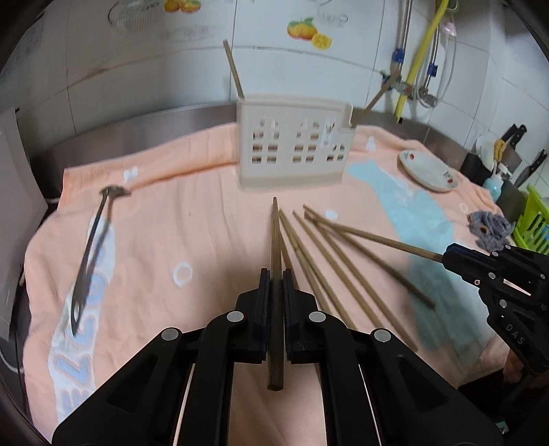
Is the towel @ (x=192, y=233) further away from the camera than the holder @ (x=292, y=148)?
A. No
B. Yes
A. No

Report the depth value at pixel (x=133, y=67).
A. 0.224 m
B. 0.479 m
A. 0.224 m

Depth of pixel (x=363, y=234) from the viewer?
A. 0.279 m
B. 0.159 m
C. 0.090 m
A. 0.279 m

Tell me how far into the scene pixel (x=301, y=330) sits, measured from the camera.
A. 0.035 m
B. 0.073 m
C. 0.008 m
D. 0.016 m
B. 0.073 m

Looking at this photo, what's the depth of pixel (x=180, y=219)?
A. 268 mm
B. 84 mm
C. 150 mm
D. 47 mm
A. 268 mm

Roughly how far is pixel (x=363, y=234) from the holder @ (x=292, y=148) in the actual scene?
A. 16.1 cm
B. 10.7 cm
A. 16.1 cm

